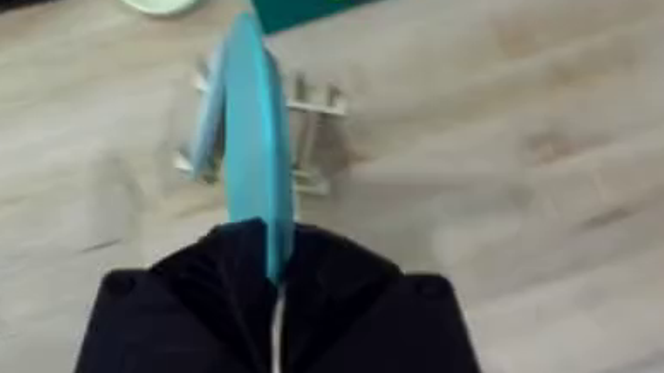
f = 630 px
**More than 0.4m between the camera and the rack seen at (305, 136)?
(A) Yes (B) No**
A

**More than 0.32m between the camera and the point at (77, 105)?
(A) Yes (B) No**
A

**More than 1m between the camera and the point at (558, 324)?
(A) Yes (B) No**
B

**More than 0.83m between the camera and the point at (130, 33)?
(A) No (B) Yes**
A

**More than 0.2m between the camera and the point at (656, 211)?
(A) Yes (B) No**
A

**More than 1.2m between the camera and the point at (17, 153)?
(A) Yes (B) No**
B

